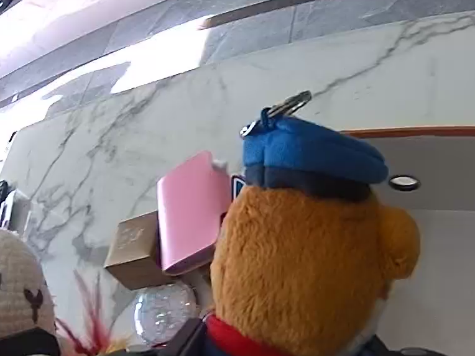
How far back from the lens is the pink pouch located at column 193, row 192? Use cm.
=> The pink pouch located at column 193, row 192 lies at roughly 41 cm from the camera.
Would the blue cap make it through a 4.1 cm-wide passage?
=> yes
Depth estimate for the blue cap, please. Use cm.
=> Judging by eye, the blue cap is 11 cm from the camera.
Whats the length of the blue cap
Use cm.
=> Tip to tip, the blue cap measures about 4 cm.
